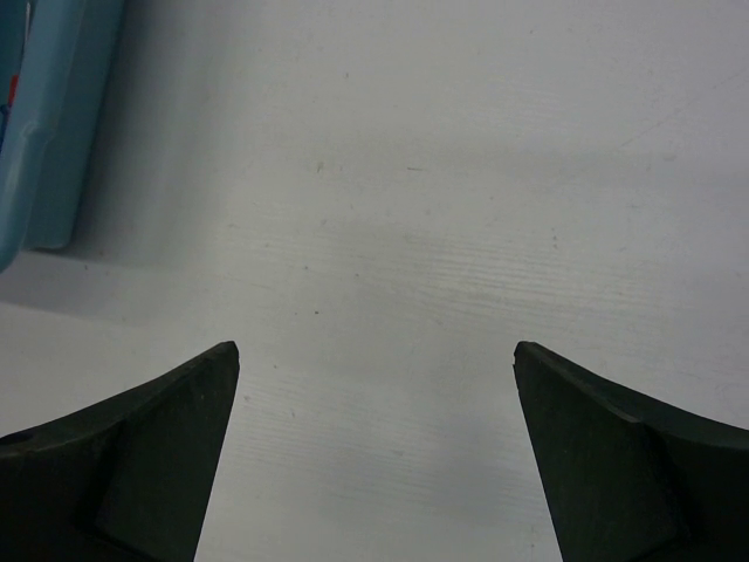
Input: The tray at [46, 117], left of the hand or right of it? Format: JSON
Output: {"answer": "left"}
Input: How far does the TCP still need to travel forward to reach the level of the tray at [46, 117] (cm)? Format: JSON
Output: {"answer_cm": 14.1}
